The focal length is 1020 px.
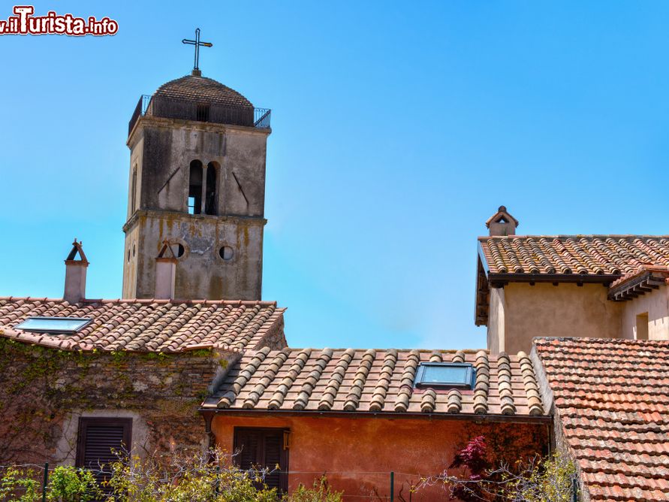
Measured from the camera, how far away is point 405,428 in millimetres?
15339

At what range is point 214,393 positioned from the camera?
1600 centimetres

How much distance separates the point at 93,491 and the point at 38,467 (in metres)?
1.19

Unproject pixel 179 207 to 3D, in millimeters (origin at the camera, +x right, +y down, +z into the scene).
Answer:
(-6451, -1823, 42188)

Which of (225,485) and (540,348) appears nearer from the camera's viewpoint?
(225,485)

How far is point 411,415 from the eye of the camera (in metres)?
15.0

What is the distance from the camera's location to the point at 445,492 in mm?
14938

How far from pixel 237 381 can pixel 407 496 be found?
11.0ft

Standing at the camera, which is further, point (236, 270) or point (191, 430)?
point (236, 270)

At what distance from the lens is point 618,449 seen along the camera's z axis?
13.1 meters

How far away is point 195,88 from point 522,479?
31.7m

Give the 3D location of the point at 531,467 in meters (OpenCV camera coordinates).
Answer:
(2.86, 3.14, 14.71)

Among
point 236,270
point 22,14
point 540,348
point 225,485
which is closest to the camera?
point 225,485

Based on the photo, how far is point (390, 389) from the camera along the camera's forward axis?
1603cm

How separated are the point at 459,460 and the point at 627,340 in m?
3.78

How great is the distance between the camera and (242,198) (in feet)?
141

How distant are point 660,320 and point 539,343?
2.58 m

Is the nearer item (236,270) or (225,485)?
(225,485)

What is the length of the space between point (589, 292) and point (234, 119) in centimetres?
2533

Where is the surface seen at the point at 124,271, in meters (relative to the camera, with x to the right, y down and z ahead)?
(-9.39, 0.92, 45.42)

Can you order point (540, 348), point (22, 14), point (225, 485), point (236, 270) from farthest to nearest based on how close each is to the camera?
1. point (236, 270)
2. point (22, 14)
3. point (540, 348)
4. point (225, 485)

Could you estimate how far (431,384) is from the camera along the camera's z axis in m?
16.1

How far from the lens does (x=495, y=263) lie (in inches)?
830
